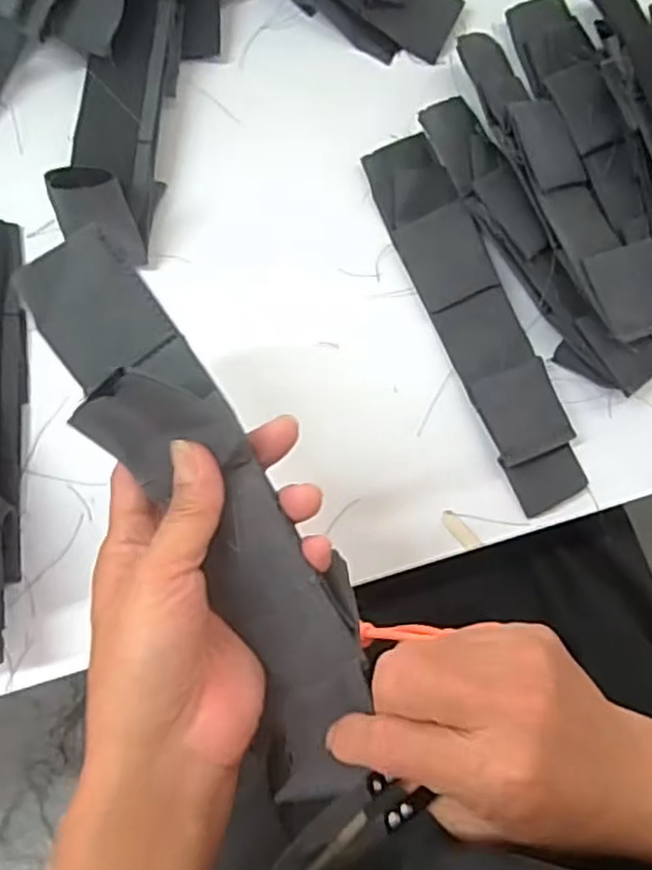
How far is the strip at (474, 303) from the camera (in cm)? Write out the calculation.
Edge pixels: (390, 143), (564, 501)
Actual size ≈ 22.8 cm
Apparent size = √((564 - 390)² + (501 - 143)²) = 398 px
Focal length ≈ 720 px
Distance = focal length · actual size / apparent size = 720 · 22.8 / 398 = 41.2 cm
